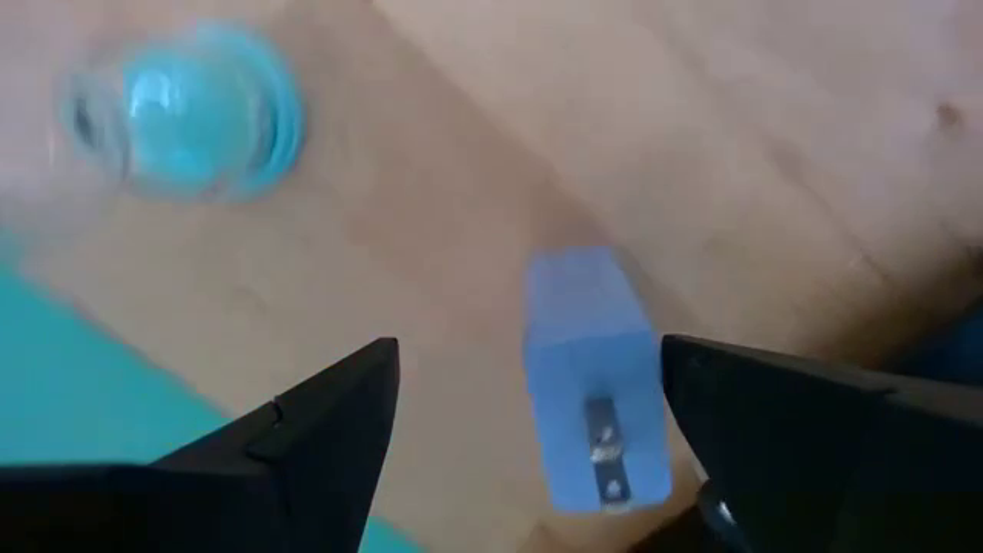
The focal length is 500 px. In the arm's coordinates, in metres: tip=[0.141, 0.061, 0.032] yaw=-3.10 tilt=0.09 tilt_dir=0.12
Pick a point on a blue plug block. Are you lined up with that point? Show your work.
Blue plug block: at (592, 343)
Where the gripper would land: (538, 359)
Offset right in the picture ≈ 0.010 m
Offset up in the picture ≈ 0.010 m
Picture right, in the arm's axes = (cos(yaw), sin(yaw)) = (cos(-3.10), sin(-3.10)) = (-0.999, -0.042)
Picture up, in the arm's axes = (-sin(yaw), cos(yaw)) = (0.042, -0.999)
Move = offset right · picture right + offset up · picture up = 0.010 · (-0.999, -0.042) + 0.010 · (0.042, -0.999) = (-0.010, -0.010) m
New position = tip + move = (0.141, 0.061) + (-0.010, -0.010) = (0.131, 0.051) m
Distance to move = √((-0.010)² + (-0.010)²) = 0.014 m
Lined up (within 0.02 m)? 0.014 < 0.02, so yes
